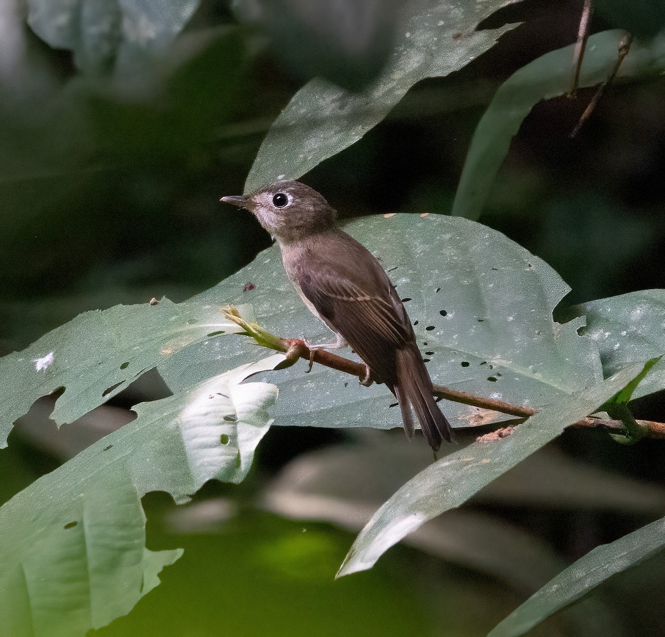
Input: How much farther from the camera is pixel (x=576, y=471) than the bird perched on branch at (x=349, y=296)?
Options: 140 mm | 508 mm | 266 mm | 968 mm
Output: 140 mm
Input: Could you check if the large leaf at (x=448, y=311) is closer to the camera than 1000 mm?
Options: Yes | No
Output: Yes
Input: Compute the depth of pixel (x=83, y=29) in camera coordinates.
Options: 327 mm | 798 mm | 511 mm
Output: 511 mm
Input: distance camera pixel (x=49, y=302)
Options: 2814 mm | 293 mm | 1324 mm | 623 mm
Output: 623 mm
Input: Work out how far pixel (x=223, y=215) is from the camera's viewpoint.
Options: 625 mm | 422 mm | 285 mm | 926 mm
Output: 625 mm
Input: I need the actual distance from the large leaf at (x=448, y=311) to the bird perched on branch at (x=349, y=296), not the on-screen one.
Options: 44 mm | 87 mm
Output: 44 mm
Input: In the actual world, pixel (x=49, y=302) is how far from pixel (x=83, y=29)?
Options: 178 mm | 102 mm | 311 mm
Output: 178 mm
